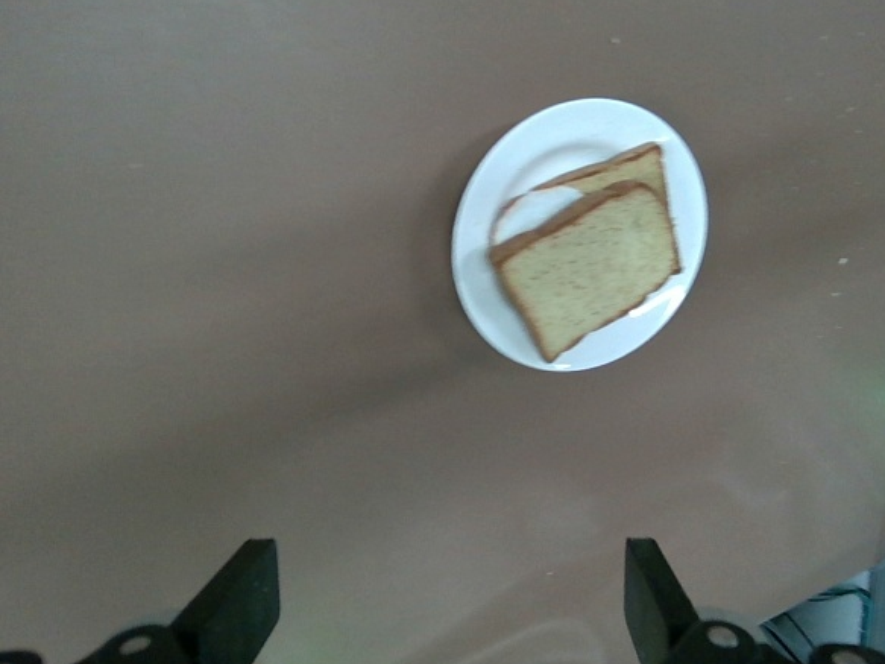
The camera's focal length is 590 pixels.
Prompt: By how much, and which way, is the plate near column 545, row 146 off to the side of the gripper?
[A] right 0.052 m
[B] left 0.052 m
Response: [A]

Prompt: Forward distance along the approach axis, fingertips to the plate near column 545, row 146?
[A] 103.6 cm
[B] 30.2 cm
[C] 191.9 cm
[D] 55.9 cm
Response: [B]

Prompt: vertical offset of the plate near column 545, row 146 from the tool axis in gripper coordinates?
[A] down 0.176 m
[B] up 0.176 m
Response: [B]

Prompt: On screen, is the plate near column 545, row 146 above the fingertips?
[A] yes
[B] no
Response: [A]

